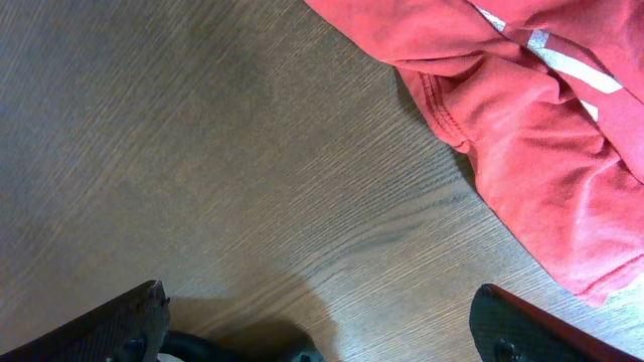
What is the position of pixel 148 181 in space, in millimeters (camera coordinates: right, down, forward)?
(-133, 1, 253)

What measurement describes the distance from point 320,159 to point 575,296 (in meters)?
0.201

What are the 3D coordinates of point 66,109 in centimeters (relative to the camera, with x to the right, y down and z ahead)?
(-18.9, -5.3, 24.2)

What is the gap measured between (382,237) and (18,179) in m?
0.310

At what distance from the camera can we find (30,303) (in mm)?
342

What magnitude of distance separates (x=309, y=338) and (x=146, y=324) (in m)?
0.230

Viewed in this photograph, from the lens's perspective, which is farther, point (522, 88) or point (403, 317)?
point (403, 317)

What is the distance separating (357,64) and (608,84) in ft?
0.416

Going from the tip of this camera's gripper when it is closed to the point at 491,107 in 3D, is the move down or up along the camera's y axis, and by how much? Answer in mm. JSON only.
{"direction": "up", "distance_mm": 73}

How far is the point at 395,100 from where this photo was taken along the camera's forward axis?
0.197 m

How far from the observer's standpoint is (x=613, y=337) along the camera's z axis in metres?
0.232

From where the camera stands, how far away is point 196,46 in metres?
0.207

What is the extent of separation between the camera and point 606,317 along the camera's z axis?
0.745 feet

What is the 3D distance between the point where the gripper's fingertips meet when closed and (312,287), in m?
0.176

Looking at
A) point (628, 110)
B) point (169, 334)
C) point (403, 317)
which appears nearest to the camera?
point (628, 110)

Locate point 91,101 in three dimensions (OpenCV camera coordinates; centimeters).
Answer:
(-16.6, -5.7, 23.5)

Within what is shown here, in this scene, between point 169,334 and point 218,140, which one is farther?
point 169,334

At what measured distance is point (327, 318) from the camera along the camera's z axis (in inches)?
10.73

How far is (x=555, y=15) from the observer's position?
0.158 meters

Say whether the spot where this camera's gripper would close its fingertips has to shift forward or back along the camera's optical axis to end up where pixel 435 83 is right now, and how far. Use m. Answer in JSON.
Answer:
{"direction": "forward", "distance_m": 0.082}

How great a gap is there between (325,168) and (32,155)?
24.3 cm

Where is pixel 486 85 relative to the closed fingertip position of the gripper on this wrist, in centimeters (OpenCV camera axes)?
(8.6, -8.3, 7.3)

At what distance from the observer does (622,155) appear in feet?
0.581

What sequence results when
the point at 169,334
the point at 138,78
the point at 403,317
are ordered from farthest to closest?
the point at 169,334, the point at 403,317, the point at 138,78

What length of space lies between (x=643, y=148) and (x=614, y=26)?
0.225ft

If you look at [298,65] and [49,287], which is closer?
[298,65]

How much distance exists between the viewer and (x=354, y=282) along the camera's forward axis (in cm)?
25.4
